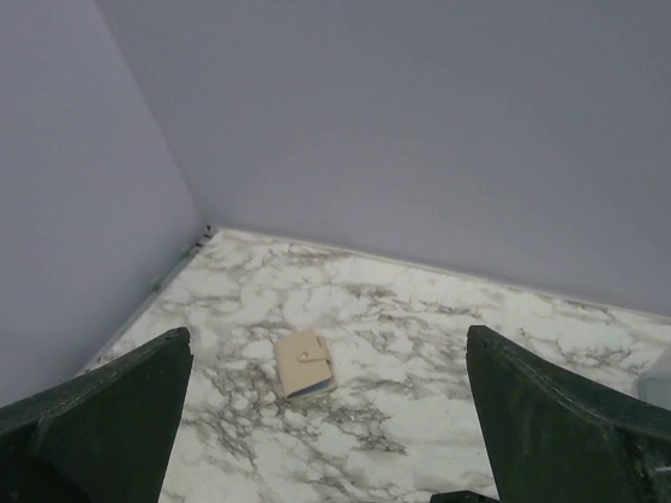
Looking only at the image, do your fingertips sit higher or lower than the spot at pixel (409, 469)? higher
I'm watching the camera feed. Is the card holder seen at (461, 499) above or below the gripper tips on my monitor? below
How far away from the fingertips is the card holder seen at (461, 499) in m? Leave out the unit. 0.437
